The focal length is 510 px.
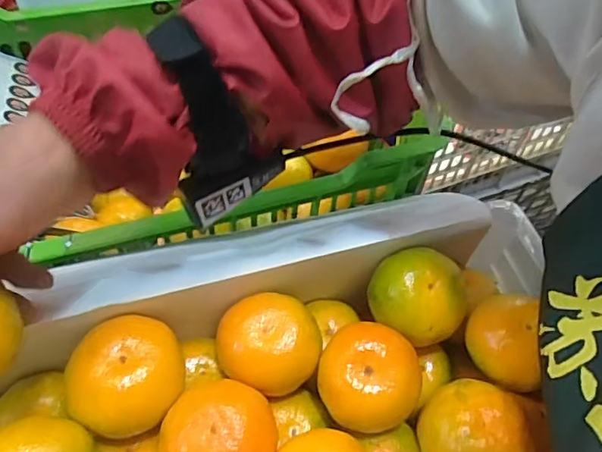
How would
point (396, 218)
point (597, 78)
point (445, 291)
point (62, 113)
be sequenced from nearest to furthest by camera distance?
point (597, 78), point (62, 113), point (445, 291), point (396, 218)

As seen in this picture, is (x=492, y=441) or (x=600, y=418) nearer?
(x=600, y=418)

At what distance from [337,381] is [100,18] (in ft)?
1.55

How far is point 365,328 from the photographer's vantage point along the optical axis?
33.1 cm

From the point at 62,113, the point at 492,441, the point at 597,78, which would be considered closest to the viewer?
the point at 597,78

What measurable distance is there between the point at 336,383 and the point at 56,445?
15.8 centimetres

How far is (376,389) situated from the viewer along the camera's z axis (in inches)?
12.15

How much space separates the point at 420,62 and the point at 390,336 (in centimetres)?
16.6

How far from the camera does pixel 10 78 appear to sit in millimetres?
542

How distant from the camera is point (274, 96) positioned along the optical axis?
10.51 inches

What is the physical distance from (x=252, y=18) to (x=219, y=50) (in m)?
0.02

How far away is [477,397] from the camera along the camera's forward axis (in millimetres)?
312

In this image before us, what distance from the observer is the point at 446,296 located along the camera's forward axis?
338 millimetres

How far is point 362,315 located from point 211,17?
23.8 cm

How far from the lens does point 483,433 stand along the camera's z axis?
0.979ft

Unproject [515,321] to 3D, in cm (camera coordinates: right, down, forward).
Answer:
(14.2, 6.3, 33.9)

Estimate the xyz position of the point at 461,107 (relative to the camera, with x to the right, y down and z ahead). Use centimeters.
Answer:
(9.6, -7.1, 30.8)

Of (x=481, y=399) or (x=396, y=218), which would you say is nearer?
(x=481, y=399)

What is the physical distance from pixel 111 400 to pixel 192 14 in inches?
8.52

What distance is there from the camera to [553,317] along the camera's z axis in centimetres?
26.8

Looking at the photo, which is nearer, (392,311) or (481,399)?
(481,399)

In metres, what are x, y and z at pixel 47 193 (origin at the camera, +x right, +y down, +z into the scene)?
(-0.116, -0.015, 0.236)

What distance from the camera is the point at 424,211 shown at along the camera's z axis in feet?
1.25
